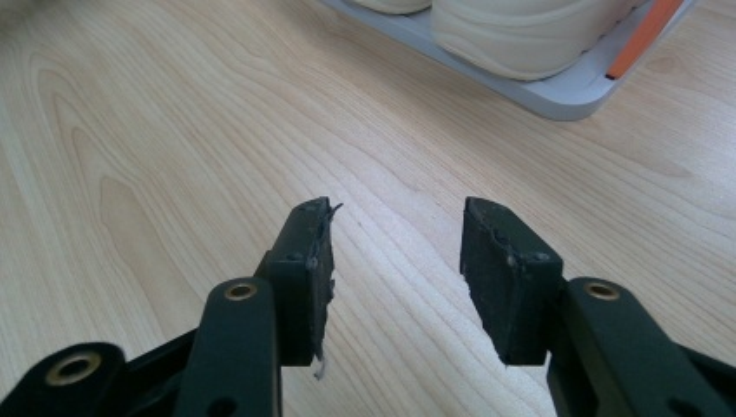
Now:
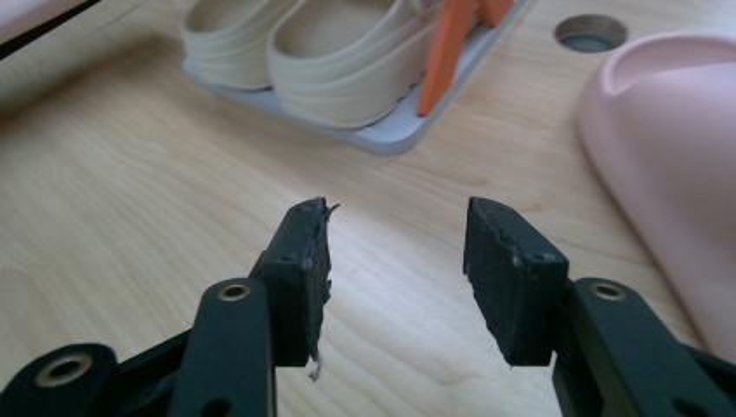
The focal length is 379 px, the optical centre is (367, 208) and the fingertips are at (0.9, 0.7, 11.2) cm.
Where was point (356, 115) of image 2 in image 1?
[534, 64]
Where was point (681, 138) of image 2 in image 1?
out of view
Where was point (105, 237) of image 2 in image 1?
[211, 159]
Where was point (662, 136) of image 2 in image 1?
out of view
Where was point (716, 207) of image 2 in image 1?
out of view
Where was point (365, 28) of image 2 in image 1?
out of view
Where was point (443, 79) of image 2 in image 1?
[651, 35]
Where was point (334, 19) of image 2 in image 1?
out of view
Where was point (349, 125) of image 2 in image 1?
[521, 76]
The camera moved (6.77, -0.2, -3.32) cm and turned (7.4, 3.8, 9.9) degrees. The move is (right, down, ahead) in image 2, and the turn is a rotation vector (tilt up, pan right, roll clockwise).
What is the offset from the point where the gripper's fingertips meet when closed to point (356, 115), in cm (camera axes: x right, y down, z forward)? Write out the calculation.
In image 1: (534, 64)
Lens distortion: small
With the camera's turn undone = (534, 64) rotated by (-7.4, -3.8, -9.9) degrees = (477, 98)
Shift in x = 477 - 356 = 121 px
Pixels from centre = 477 - 367 = 110 px
Depth = (focal length · move right - pixels from centre · move ahead) / shift = (379 · 6.77 - 110 · (-3.32)) / 121 = (2565.83 - (-365.2)) / 121 = 2931.03 / 121 = 24.2 cm
Right of the camera = (x - centre x) · depth / focal length = (356 - 367) · 24.2 / 379 = -0.7 cm
Down from the camera = (y - centre y) · depth / focal length = (115 - 208) · 24.2 / 379 = -5.9 cm
Offset = (right, down, depth) - fingertips = (-0.7, -5.9, 24.2) - (0.9, 0.7, 11.2) = (-1.6, -6.6, 13.0) cm
Would closing now pinch that exact spot? no
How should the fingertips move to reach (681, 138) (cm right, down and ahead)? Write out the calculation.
In image 1: out of view, so can't triangulate
Depth by eye ≈ 15.6 cm
Right of the camera ≈ 13.1 cm
Down from the camera ≈ -2.9 cm
Offset = (right, down, depth) - fingertips = (13.1, -2.9, 15.6) - (0.9, 0.7, 11.2) = (12.2, -3.6, 4.4) cm
Would closing now pinch that exact spot? no
